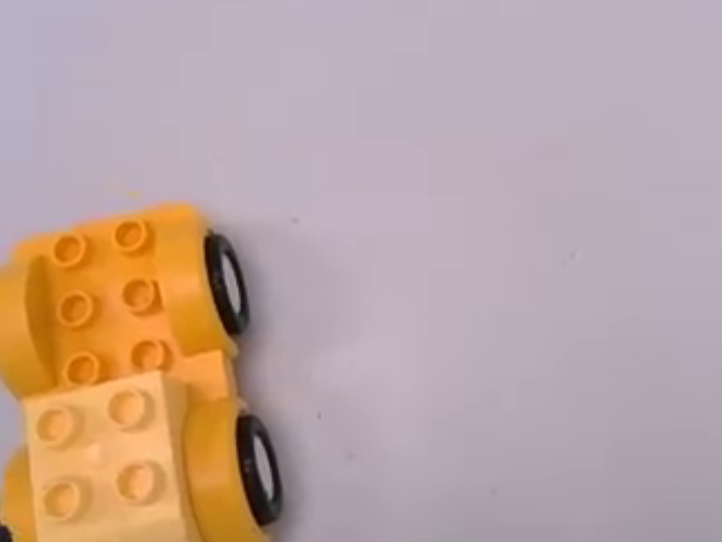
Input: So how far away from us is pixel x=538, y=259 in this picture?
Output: 0.235 m.
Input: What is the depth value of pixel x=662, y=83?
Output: Maybe 0.245 m.
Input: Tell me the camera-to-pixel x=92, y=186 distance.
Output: About 0.258 m.
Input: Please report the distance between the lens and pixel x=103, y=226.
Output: The depth is 0.221 m.
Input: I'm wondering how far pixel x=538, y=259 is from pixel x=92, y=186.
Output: Best guess: 0.129 m.
